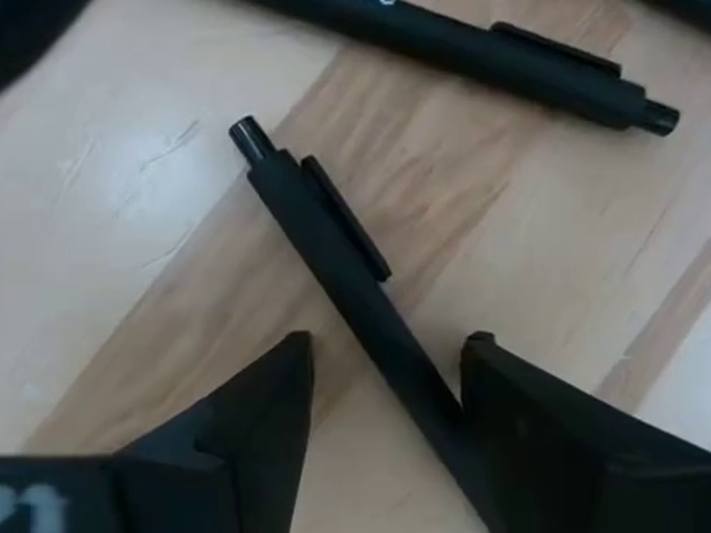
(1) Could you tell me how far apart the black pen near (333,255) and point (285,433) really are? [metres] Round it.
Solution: 0.03
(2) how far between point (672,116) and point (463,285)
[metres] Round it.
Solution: 0.05
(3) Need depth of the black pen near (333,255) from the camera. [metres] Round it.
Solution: 0.08
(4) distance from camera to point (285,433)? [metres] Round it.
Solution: 0.08
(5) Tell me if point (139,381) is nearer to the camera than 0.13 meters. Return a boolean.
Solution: true
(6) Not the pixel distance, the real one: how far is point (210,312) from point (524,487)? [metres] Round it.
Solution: 0.05
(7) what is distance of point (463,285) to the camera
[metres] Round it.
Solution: 0.09
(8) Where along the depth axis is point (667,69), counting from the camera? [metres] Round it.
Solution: 0.09
